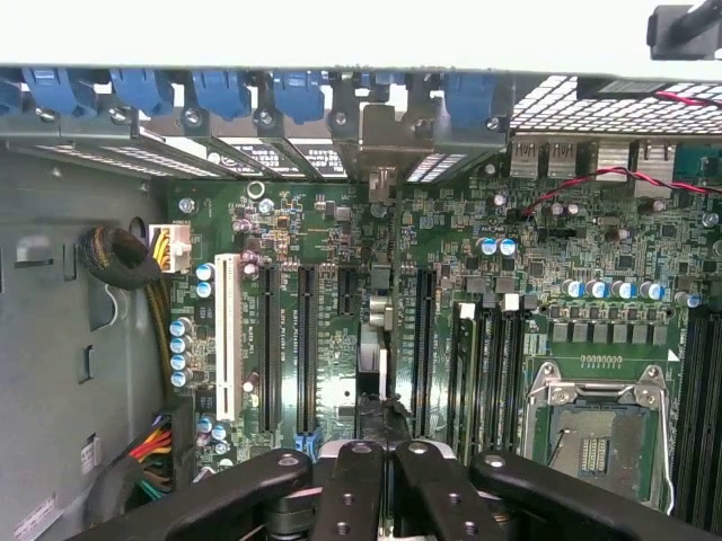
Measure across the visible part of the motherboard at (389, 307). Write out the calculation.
Actual span ≈ 27.2 cm
Endpoints: (173, 289), (686, 332)
Span in pixels = √((686 - 173)² + (332 - 289)²) = 515 px
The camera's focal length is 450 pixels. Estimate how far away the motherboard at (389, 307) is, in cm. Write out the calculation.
Distance = focal length × actual span / span in pixels = 450 × 27.2 / 515 = 23.8 cm
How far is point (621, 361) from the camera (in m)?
0.234
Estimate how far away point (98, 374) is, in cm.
18.9
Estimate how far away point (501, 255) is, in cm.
22.9
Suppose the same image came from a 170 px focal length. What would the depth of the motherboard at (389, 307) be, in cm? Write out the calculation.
Distance = focal length × actual span / span in pixels = 170 × 27.2 / 515 = 9.0 cm
